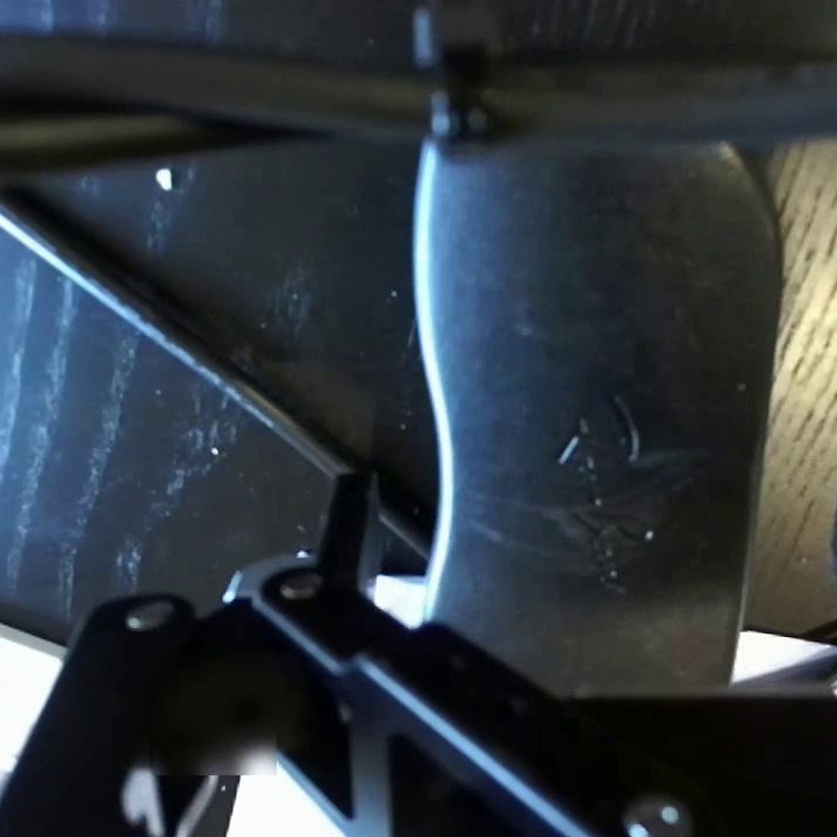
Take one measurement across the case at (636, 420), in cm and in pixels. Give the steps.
Physical size ~ 6.5 cm
Edges: (436, 420), (766, 420)
Size in pixels = 766 - 436 = 330 px
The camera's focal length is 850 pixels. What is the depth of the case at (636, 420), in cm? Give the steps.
Depth = focal length * physical size / size in pixels = 850 * 6.5 / 330 = 16.7 cm
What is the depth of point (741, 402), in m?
0.165
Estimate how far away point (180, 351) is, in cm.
20.9
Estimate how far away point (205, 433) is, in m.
0.223
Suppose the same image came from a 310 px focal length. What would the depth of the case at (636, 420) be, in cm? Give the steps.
Depth = focal length * physical size / size in pixels = 310 * 6.5 / 330 = 6.1 cm
